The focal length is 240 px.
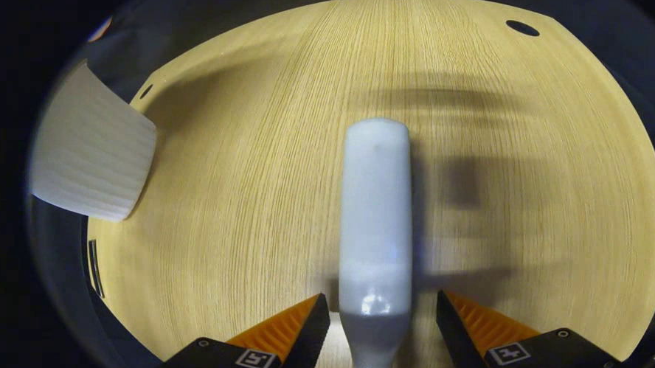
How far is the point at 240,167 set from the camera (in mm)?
173

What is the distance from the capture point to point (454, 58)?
0.16 metres

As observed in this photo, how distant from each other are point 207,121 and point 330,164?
0.496ft

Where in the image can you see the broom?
[375,222]

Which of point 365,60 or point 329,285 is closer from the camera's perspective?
point 329,285

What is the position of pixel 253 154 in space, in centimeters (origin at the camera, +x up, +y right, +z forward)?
(2.6, -5.7, 17.4)

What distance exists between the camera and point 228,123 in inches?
7.79

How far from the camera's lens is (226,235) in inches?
6.17

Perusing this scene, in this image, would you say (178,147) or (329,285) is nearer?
(329,285)

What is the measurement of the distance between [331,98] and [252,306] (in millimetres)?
180

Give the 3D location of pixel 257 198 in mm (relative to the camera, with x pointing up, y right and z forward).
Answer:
(-11, -49, 159)

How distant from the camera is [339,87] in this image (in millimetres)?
174

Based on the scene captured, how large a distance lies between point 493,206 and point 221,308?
0.676ft

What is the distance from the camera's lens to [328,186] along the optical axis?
148 millimetres

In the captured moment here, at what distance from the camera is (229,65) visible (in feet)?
0.81

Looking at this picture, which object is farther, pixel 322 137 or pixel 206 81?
pixel 206 81

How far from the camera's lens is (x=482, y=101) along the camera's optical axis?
137 millimetres

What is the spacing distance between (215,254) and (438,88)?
8.56 inches
